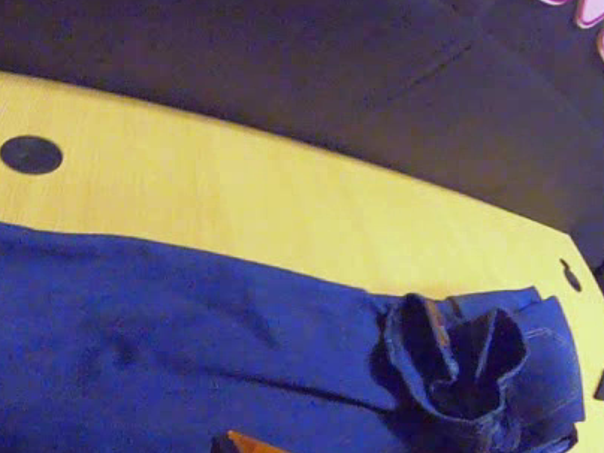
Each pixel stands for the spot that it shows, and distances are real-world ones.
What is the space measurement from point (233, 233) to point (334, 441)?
0.678 feet

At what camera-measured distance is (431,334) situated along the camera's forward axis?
1.257 ft

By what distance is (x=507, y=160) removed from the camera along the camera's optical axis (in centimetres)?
62.4

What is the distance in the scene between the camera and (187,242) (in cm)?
36.8

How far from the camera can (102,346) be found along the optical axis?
0.261 metres

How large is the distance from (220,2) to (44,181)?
0.744ft

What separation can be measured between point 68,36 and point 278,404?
1.264 ft

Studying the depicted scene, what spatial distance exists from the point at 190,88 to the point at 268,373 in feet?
1.045

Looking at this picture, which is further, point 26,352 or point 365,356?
point 365,356

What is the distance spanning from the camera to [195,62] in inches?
16.62

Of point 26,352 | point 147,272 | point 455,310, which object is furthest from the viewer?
point 455,310

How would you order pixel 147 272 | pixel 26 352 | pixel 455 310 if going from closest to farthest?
pixel 26 352 → pixel 147 272 → pixel 455 310

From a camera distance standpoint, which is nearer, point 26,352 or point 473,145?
point 26,352

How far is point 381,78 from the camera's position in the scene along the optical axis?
18.47 inches

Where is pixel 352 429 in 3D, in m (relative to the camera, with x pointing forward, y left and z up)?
(0.315, -0.048, -0.158)

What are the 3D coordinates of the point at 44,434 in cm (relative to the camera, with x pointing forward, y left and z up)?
(20.2, 12.4, -12.7)

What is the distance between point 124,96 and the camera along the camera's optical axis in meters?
0.453

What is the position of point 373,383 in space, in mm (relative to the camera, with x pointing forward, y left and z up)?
(350, -63, -131)

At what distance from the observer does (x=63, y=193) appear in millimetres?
338

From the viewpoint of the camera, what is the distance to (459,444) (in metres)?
0.340

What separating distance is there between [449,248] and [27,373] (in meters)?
0.484

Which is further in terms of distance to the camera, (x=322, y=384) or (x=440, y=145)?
(x=440, y=145)

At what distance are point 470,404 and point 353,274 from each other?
173 millimetres
